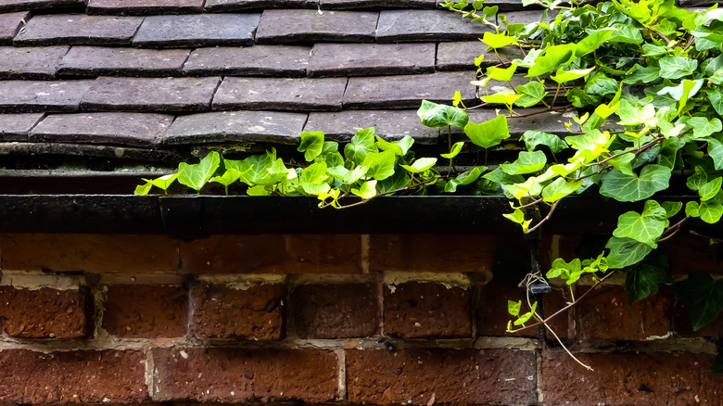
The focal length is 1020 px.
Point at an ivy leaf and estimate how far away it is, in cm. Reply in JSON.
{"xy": [635, 183], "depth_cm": 106.4}
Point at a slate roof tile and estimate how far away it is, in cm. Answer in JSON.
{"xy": [103, 129], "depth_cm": 117.8}
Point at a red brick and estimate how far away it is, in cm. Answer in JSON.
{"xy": [247, 375], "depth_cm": 125.7}
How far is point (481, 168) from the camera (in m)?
1.13
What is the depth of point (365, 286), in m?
1.25
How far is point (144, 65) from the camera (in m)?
1.29
